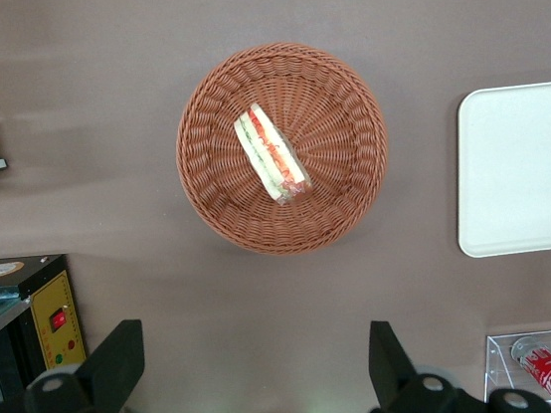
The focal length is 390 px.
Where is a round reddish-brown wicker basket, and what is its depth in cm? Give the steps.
Pixel: (317, 101)
Edge pixels: (207, 223), (356, 74)
Apparent size = sqrt((356 - 207)^2 + (223 - 74)^2) = 211 px
True size ≈ 29.1 cm
Depth = focal length * true size / apparent size = 390 * 29.1 / 211 = 53.8 cm
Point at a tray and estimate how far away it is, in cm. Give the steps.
Pixel: (529, 138)
Edge pixels: (531, 85), (531, 251)
Apparent size = 251 - 85 = 166 px
True size ≈ 26.5 cm
Depth = focal length * true size / apparent size = 390 * 26.5 / 166 = 62.3 cm
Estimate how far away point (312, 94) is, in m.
0.556
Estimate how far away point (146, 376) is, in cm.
67.8
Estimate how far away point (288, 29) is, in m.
0.548
